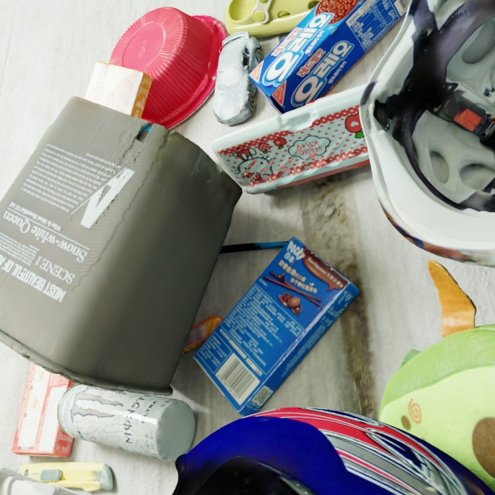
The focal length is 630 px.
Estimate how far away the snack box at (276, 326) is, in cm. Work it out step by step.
Opposite edges: (329, 264), (221, 392)
Actual size ≈ 15.9 cm
Apparent size = √((329 − 221)² + (392 − 264)²) = 167 px
Distance = focal length × actual size / apparent size = 630 × 15.9 / 167 = 60.0 cm
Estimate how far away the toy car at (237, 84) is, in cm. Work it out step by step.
Opposite edges: (243, 31), (230, 125)
Actual size ≈ 11.6 cm
Apparent size = √((243 − 230)² + (125 − 31)²) = 95 px
Distance = focal length × actual size / apparent size = 630 × 11.6 / 95 = 76.9 cm
